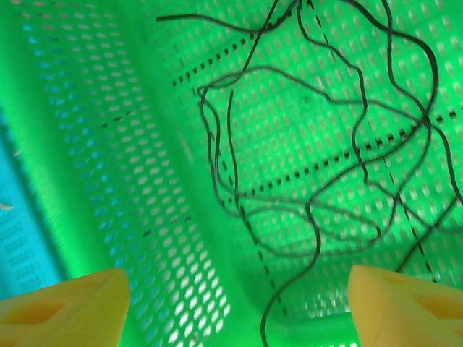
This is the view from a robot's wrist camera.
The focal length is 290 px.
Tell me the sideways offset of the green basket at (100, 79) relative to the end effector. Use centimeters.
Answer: 8.7cm left.
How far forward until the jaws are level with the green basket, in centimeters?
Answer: ~12.2cm.
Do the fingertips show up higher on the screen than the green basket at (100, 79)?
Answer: No.
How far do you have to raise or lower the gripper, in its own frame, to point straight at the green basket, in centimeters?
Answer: 4.7cm up.
